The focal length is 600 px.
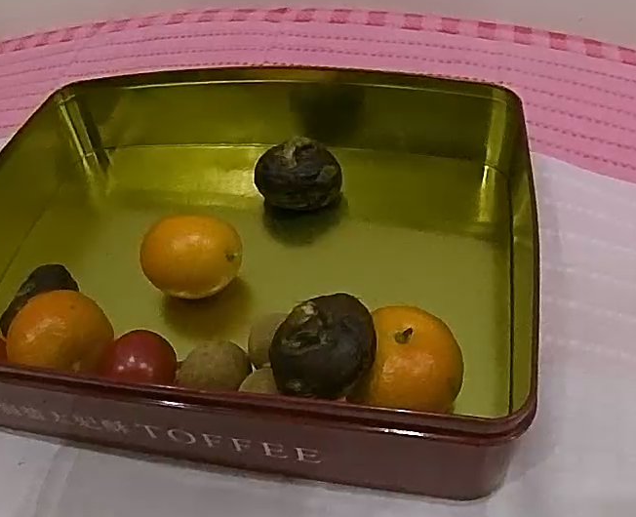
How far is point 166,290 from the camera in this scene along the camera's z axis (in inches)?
9.22

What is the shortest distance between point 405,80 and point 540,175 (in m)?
0.082

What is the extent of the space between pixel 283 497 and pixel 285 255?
0.361 feet

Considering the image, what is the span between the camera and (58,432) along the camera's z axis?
20.2 centimetres

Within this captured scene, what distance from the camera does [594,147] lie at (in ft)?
1.017

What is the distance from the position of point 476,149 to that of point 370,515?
183mm

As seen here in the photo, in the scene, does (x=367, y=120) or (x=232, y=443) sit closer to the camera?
(x=232, y=443)

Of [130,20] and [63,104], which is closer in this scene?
[63,104]

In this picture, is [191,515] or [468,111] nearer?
[191,515]

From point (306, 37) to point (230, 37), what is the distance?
0.180ft

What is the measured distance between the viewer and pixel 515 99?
0.822 ft

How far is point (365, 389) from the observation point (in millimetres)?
180

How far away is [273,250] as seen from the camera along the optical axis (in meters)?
0.265

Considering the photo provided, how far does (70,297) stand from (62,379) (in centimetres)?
4.5

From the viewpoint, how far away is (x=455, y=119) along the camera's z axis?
27.8 cm

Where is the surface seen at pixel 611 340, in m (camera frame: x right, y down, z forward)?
(0.117, 0.028, 0.221)

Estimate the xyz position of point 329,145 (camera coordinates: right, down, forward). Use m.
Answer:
(0.006, -0.059, 0.309)

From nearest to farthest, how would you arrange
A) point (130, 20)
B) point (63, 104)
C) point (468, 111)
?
point (468, 111) → point (63, 104) → point (130, 20)

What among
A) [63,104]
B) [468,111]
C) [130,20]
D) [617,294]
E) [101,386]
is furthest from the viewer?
[130,20]

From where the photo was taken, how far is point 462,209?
10.85 inches

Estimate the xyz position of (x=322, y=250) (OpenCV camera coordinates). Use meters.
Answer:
(0.002, -0.004, 0.263)

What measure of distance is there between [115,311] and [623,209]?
243mm

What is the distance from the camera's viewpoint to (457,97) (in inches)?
10.57
